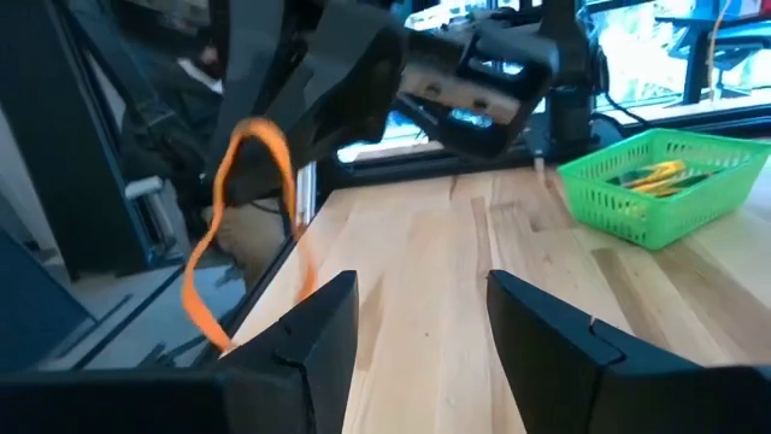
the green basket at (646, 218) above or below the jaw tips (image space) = Above
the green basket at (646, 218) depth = 0.32 meters
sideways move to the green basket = Right by 0.20 meters
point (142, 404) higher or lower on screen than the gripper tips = Lower
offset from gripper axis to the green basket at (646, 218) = Right by 0.20 meters / down by 0.06 meters
